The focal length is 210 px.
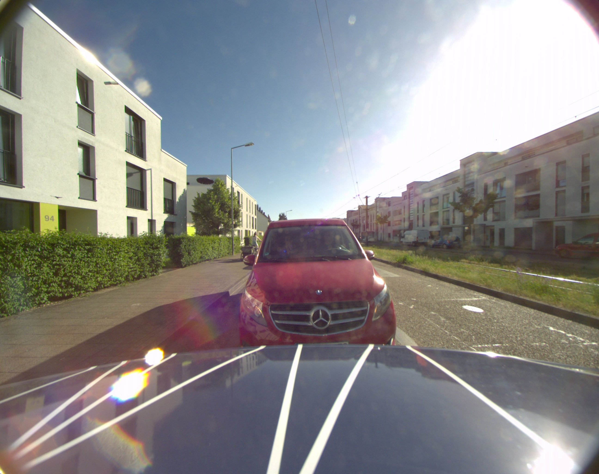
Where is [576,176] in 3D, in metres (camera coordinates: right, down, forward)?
(25.15, -5.75, 19.16)

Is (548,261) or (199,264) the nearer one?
(199,264)

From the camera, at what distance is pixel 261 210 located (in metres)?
71.3

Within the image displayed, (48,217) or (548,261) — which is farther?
(548,261)

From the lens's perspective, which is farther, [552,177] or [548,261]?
[552,177]

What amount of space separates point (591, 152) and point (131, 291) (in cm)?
3362

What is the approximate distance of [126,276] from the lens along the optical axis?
6392mm

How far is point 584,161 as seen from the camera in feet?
61.5

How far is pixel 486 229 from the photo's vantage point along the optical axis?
26.5 m

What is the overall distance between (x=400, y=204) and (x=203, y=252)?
5418 centimetres

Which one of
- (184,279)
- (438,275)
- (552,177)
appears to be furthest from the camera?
(552,177)

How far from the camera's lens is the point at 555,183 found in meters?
20.8

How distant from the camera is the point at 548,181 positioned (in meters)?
21.3

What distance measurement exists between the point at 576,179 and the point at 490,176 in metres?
8.93

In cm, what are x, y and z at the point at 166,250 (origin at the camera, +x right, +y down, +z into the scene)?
(-595, 47, 937)

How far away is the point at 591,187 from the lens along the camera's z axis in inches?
715

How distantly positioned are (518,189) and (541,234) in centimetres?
755

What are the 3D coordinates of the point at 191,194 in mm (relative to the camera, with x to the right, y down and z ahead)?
(-11869, -4847, 22910)

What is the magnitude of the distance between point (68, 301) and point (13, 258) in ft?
5.10

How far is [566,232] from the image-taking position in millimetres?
19914

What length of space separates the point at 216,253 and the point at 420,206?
43.0 metres

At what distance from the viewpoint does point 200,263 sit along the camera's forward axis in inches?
451

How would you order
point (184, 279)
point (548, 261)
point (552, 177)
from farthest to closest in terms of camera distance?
1. point (552, 177)
2. point (548, 261)
3. point (184, 279)
